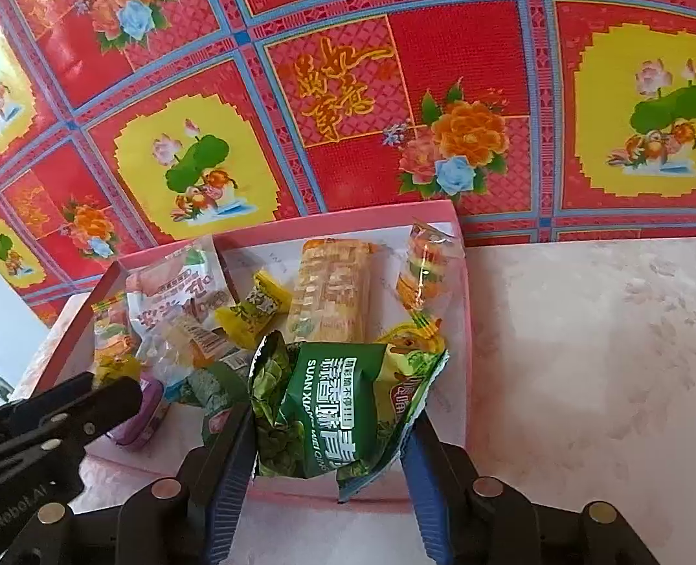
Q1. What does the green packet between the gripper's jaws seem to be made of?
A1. Thin, shiny plastic film

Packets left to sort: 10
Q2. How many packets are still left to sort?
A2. There are 10 packets left to sort.

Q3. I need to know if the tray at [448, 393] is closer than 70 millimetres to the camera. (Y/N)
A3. N.

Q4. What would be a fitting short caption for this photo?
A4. Robot gripper holding a packet above a snack box

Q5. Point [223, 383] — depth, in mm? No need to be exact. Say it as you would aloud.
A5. One hundred sixty-one millimetres.

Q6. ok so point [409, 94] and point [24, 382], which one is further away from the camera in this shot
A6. Point [24, 382].

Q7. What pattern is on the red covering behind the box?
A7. It has a grid of panels with colourful flowers, green leaves and golden Chinese characters.

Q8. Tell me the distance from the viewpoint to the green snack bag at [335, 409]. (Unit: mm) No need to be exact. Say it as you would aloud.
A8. Ninety-nine millimetres.

